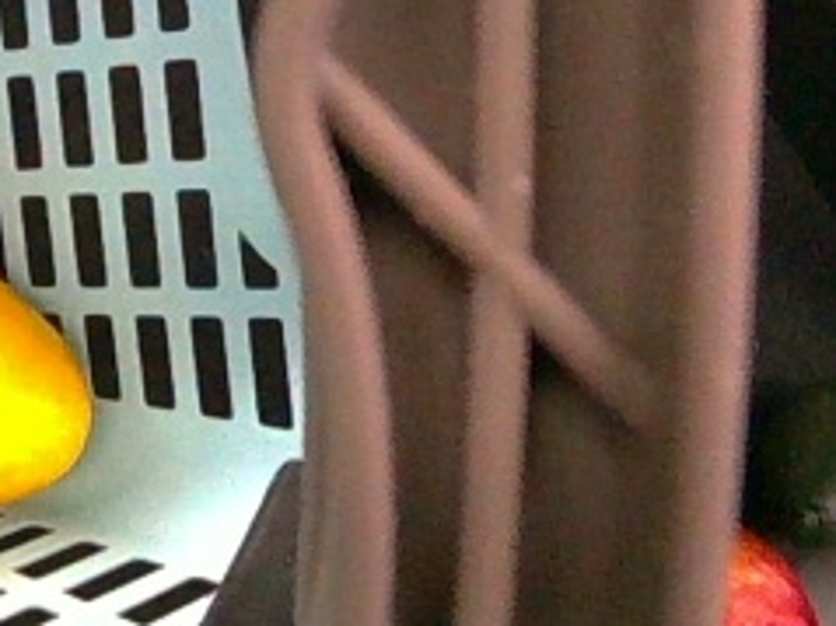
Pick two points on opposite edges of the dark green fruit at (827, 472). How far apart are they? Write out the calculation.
Physical size ≈ 7.7 cm
Edge pixels: (827, 382), (827, 543)
Size in pixels = 543 - 382 = 161 px
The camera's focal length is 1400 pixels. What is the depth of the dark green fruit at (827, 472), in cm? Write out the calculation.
Distance = focal length * physical size / size in pixels = 1400 * 7.7 / 161 = 67.0 cm
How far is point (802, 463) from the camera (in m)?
0.643
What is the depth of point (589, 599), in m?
0.069
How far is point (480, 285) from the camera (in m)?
0.067
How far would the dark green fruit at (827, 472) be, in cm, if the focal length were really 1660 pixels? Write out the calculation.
Distance = focal length * physical size / size in pixels = 1660 * 7.7 / 161 = 79.4 cm
